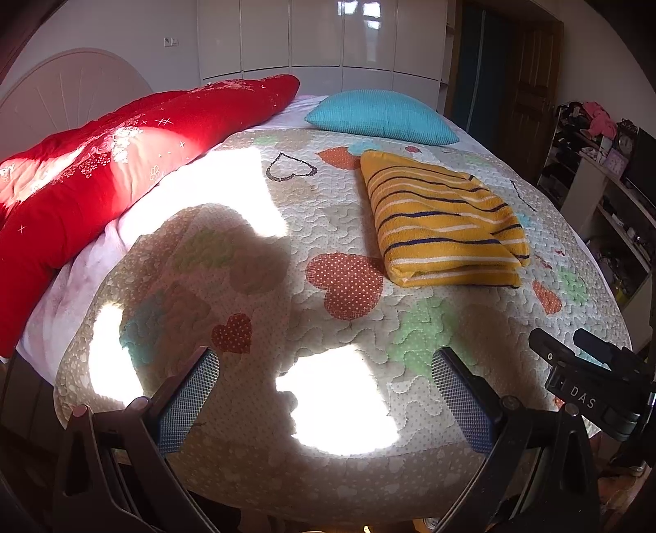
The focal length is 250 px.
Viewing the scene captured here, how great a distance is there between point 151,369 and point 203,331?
0.066m

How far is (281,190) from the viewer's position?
0.415 m

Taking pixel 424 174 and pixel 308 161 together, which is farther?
pixel 308 161

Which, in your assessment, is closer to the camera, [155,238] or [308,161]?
[155,238]

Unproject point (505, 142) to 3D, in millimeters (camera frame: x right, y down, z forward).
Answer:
(2174, -1592, 2147)

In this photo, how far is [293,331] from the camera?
0.226 meters

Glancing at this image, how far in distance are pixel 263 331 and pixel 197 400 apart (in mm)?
139

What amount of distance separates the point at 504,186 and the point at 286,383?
2.011 ft

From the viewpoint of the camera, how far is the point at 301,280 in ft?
0.894

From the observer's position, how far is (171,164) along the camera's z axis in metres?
0.452

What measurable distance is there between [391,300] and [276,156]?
1.422 feet

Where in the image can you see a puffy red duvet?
[115, 163]

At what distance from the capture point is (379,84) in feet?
5.351

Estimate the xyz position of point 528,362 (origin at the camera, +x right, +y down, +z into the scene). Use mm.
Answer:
(218, 95, 193)

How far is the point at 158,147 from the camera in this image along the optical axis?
1.293 feet

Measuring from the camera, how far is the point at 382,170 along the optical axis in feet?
1.148

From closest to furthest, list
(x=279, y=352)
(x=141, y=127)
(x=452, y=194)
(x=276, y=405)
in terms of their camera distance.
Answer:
1. (x=276, y=405)
2. (x=279, y=352)
3. (x=452, y=194)
4. (x=141, y=127)

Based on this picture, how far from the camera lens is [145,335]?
0.202 metres
